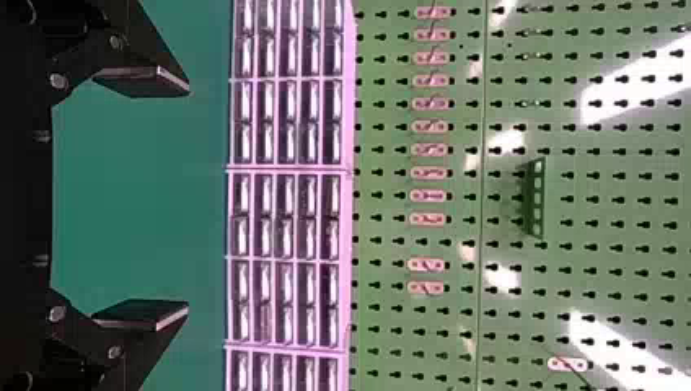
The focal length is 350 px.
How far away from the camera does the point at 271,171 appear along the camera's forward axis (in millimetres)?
641

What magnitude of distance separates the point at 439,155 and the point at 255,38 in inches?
17.08

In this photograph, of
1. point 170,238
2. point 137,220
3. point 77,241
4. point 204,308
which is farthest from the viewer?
point 204,308

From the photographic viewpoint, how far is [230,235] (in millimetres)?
658

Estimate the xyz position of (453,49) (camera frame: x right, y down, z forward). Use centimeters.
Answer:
(22.9, -32.1, 75.2)

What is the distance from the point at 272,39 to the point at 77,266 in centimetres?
48.0

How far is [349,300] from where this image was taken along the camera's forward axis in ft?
2.353

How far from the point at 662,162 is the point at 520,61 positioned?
1.147ft

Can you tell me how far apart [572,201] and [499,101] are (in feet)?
0.856

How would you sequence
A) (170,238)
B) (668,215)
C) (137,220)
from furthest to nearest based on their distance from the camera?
(668,215) → (170,238) → (137,220)

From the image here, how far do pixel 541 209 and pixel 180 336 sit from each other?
26.35 inches

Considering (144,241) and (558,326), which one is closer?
(144,241)

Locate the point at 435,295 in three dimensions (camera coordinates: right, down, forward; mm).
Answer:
(191, 209, 757)

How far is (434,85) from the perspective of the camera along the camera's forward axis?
0.757m

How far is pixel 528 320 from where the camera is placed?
28.93 inches

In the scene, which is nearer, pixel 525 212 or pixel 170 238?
pixel 170 238

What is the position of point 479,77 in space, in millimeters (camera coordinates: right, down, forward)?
(283, -259, 746)

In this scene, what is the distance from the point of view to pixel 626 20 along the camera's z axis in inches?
27.99

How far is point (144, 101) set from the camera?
0.439 meters

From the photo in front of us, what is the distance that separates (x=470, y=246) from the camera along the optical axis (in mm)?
777

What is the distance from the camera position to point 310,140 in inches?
24.71

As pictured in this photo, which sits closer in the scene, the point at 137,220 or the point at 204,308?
the point at 137,220

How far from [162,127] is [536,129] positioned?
27.56 inches
